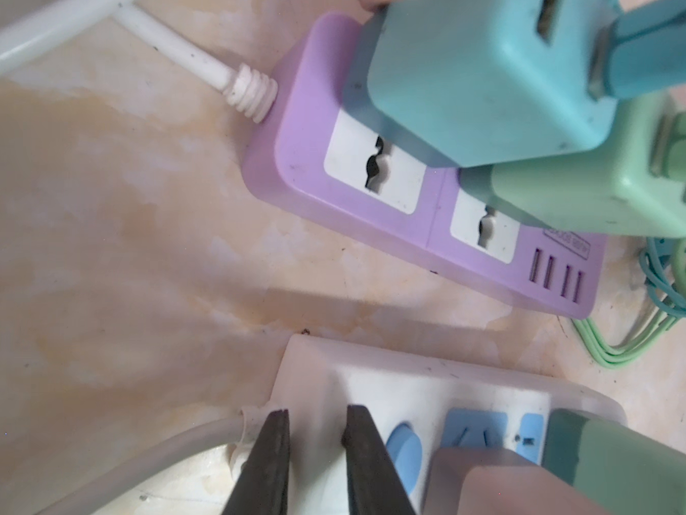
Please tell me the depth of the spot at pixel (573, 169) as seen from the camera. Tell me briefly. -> Roughly 8.4 cm from the viewpoint.
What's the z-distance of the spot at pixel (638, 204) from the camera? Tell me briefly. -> Estimated at 8.4 cm.
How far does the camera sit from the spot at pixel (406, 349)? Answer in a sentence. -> It's about 15.1 cm away.
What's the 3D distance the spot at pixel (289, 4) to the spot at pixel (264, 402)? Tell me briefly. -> roughly 12.8 cm
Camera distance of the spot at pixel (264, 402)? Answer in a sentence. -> The camera is 12.0 cm from the spot at pixel (264, 402).
